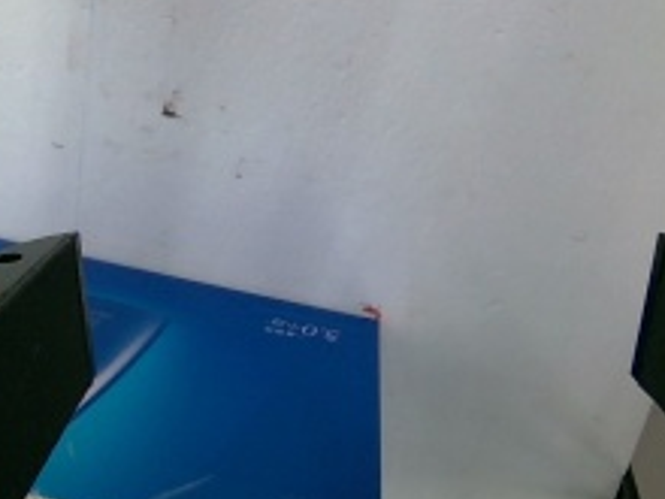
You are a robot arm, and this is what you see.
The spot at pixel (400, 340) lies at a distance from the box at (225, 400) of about 12 centimeters.
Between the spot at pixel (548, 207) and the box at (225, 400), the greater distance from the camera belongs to the spot at pixel (548, 207).
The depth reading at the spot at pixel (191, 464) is 19 centimeters.
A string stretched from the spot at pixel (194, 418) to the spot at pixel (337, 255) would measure 12 centimeters.
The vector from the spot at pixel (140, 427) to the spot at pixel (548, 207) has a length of 20 centimeters.
